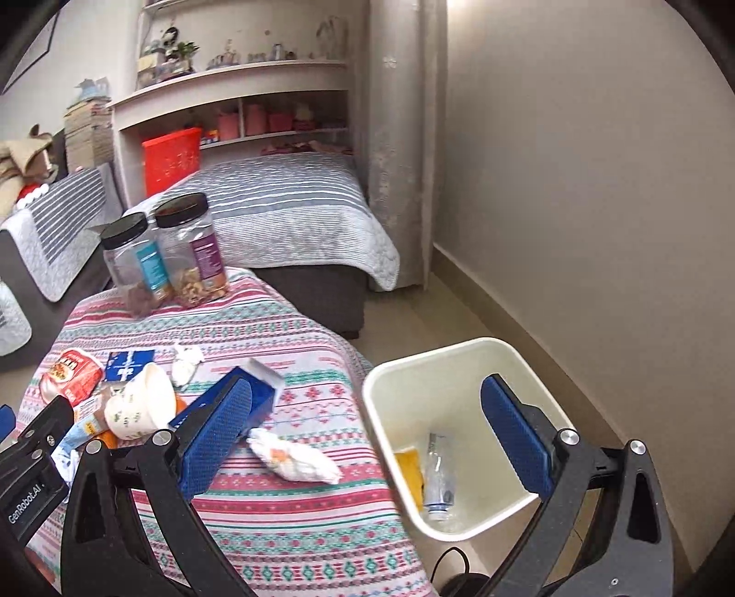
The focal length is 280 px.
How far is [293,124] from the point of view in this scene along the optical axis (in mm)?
1063

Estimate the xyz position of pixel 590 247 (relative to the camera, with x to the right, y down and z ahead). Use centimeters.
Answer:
(45.1, -10.6, 43.6)

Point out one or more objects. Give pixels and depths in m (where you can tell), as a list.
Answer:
- clear plastic bottle (438,478)
- cream trash bin (459,367): 0.381 m
- yellow wrapper (410,473): 0.434 m

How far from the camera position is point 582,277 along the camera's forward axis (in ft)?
1.545

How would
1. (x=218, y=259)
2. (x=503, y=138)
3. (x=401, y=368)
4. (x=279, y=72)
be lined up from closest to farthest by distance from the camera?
(x=401, y=368), (x=218, y=259), (x=503, y=138), (x=279, y=72)

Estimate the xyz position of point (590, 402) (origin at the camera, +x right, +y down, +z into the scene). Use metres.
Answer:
(0.501, 0.230, 0.459)

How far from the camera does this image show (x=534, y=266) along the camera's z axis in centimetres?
59.4

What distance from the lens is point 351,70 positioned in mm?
696

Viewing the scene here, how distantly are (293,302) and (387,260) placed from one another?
0.215 m

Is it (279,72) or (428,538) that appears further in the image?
(279,72)

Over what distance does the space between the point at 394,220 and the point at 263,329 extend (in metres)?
0.463

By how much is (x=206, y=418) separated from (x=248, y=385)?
1.25 inches

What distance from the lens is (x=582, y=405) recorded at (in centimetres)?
48.0

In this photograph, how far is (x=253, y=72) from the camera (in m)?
0.666

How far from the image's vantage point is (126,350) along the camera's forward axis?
308mm

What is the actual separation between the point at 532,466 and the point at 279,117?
1367 mm

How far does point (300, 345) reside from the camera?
0.358 metres

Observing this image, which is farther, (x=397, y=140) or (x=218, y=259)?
(x=397, y=140)
